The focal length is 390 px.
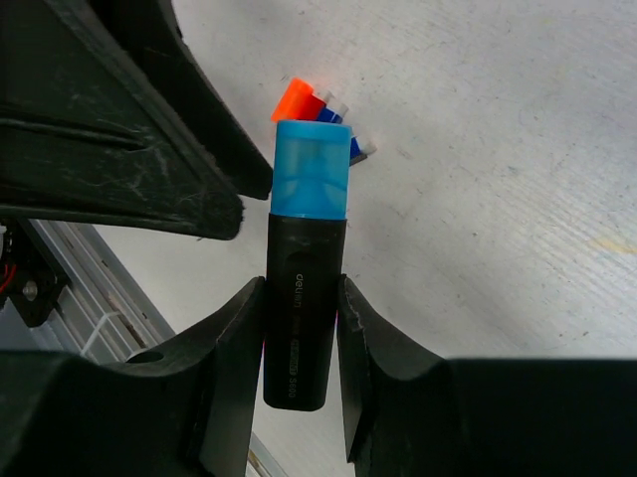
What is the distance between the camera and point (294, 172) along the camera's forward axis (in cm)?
12.9

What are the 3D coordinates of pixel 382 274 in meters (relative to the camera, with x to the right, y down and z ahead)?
(0.038, 0.018, 0.234)

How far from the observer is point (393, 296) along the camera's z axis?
231 millimetres

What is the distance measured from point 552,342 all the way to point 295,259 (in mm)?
147

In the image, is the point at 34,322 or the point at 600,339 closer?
the point at 600,339

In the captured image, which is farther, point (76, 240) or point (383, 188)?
point (76, 240)

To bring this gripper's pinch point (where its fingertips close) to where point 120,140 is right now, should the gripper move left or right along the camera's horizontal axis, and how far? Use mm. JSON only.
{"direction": "left", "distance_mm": 48}

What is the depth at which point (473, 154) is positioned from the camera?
214 millimetres

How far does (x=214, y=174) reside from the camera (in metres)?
0.112

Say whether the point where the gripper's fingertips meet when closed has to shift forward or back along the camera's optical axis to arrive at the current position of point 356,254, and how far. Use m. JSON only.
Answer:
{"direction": "forward", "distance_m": 0.092}

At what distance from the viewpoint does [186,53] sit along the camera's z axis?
16.9 cm

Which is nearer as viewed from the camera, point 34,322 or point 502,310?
point 502,310

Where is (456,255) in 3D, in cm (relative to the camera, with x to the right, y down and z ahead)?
(7.6, 0.6, 21.6)

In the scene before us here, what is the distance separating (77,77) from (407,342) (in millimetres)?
106

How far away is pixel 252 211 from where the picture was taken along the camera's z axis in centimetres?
27.6

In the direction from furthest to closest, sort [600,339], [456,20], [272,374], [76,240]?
[76,240]
[456,20]
[600,339]
[272,374]

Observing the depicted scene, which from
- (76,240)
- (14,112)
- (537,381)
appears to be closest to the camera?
(537,381)

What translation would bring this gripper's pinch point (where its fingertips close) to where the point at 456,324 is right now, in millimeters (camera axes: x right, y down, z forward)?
(82, 28, 66)

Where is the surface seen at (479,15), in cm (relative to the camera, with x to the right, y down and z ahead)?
(8.9, -12.7, 21.4)

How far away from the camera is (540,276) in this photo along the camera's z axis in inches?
7.78

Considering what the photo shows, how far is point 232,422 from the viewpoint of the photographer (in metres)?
0.082

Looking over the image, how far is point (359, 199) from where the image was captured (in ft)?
0.792

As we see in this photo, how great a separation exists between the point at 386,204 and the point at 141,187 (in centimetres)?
15.4

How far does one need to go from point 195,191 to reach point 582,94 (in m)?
0.194

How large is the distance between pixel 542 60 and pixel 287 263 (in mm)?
176

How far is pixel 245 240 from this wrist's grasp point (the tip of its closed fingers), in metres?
0.138

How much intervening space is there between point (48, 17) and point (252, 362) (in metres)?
0.100
